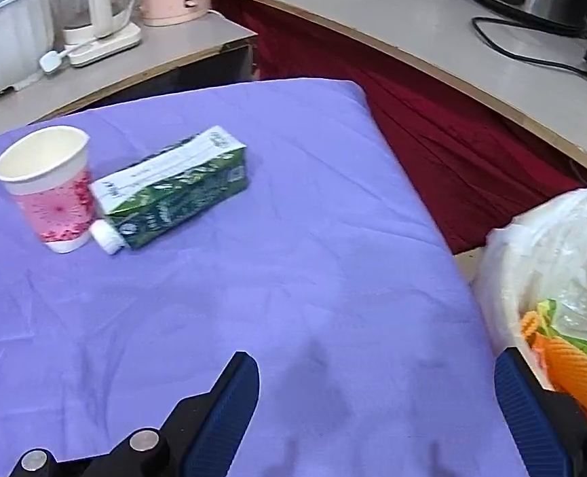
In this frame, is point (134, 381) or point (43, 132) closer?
point (134, 381)

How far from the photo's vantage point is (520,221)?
0.290 meters

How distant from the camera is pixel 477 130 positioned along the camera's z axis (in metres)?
0.487

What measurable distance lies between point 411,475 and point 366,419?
0.139 feet

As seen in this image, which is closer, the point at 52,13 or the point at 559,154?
the point at 559,154

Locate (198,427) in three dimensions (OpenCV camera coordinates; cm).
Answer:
(-2.2, 4.0, 8.2)

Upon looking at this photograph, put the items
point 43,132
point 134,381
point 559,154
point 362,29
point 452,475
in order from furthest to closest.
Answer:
point 362,29, point 559,154, point 43,132, point 134,381, point 452,475

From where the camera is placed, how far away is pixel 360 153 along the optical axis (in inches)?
15.12

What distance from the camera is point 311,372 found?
244 millimetres

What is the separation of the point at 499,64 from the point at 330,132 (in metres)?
0.263

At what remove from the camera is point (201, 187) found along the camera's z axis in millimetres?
315

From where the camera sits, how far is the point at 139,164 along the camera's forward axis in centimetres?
30.6

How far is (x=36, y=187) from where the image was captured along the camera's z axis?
25.5cm

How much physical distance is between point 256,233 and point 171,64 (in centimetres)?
42.9

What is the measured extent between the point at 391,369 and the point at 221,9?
2.696 ft

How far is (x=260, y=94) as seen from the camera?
1.494 feet

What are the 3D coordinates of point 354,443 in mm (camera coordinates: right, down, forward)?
(31, 116, 214)

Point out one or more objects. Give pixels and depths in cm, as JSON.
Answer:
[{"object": "counter", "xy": [509, 75], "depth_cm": 44.3}, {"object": "green carton", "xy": [173, 187], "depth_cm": 29.5}, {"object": "paper cup", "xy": [45, 187], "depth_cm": 25.8}, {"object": "purple cloth", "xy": [251, 319], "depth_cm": 27.0}]
